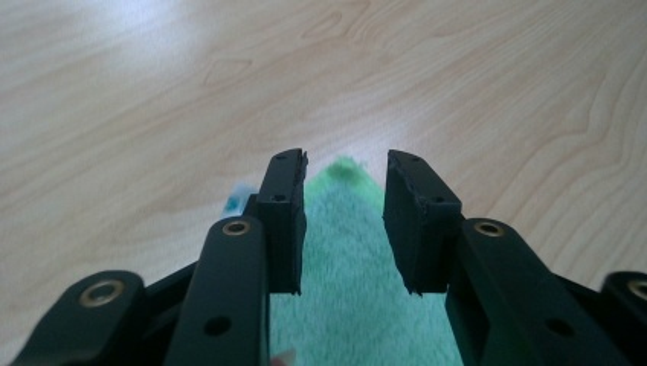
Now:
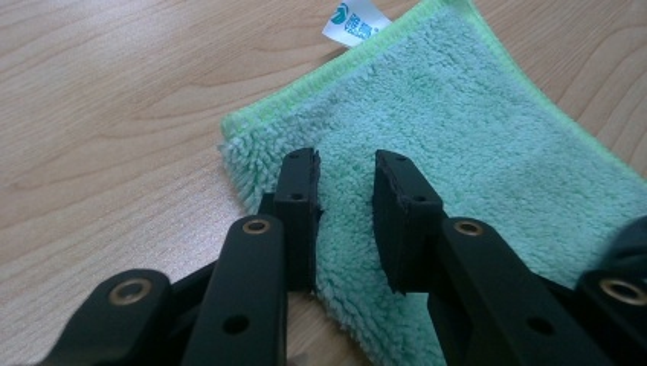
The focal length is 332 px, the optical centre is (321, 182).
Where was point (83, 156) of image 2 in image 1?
[67, 278]
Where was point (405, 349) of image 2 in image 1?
out of view
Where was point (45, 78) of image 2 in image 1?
[44, 208]
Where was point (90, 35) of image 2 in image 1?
[83, 167]
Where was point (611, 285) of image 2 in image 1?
on the gripper
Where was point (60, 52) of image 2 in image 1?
[58, 184]
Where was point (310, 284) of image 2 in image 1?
on the gripper
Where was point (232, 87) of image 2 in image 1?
[193, 211]
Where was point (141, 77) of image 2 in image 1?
[120, 204]
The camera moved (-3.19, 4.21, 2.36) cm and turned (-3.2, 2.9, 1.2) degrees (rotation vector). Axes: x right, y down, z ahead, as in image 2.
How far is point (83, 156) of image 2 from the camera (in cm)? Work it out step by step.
Same point in image 1: (67, 278)
Lens distortion: small
Corrected for the turn = (67, 278) rotated by (3.2, -2.9, -1.2) degrees = (45, 267)
Shift in y = 267 - 156 = 111 px
Pixels from centre = 267 - 182 = 85 px
Depth = (focal length * move down - pixels from centre * move ahead) / shift = (332 * 4.21 - 85 * 2.36) / 111 = (1397.72 - 200.6) / 111 = 1197.12 / 111 = 10.8 cm
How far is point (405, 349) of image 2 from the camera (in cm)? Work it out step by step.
Same point in image 1: out of view, so can't triangulate
Depth ≈ 8.7 cm
